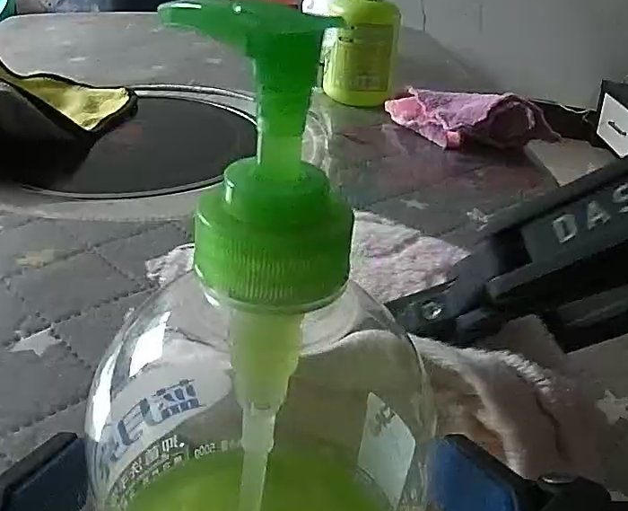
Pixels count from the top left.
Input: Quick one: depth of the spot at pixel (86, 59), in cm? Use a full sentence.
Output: The distance from the camera to the spot at pixel (86, 59) is 73.6 centimetres.
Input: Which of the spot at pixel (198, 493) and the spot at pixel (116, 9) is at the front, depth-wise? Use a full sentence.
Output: The nearer to the camera, of the spot at pixel (198, 493) and the spot at pixel (116, 9), is the spot at pixel (198, 493).
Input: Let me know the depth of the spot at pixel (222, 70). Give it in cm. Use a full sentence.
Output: The picture puts the spot at pixel (222, 70) at a depth of 71.4 centimetres.
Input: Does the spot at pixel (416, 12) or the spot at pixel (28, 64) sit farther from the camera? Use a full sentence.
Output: Of the spot at pixel (416, 12) and the spot at pixel (28, 64), the more remote from the camera is the spot at pixel (416, 12).
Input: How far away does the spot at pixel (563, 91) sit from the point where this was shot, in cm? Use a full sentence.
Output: From where the picture was taken, the spot at pixel (563, 91) is about 268.3 centimetres away.
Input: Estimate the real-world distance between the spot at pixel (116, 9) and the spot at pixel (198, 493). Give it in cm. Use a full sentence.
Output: The real-world distance between the spot at pixel (116, 9) and the spot at pixel (198, 493) is approximately 253.3 centimetres.
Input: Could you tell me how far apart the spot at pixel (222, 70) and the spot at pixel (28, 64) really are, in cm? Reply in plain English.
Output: Straight-line distance, the spot at pixel (222, 70) to the spot at pixel (28, 64): 23.7 centimetres.
